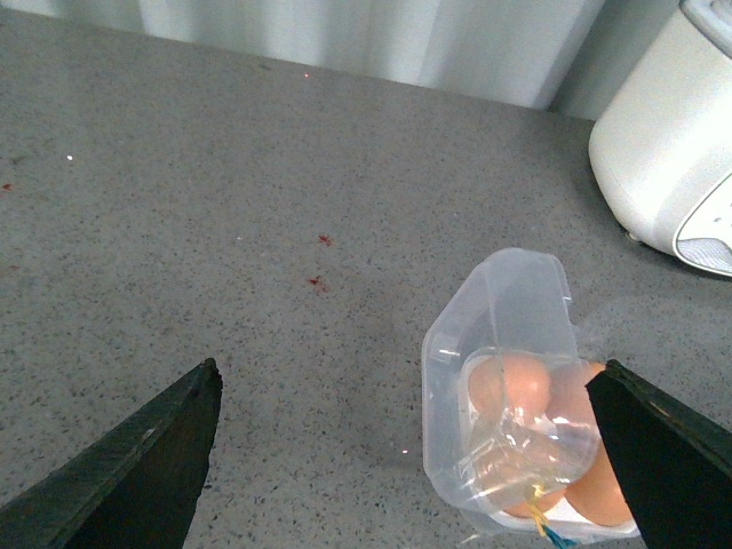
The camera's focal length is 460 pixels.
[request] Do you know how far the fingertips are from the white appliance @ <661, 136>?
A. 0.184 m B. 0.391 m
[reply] B
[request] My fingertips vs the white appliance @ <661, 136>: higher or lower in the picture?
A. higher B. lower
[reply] B
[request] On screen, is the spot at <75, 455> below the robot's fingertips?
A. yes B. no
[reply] A
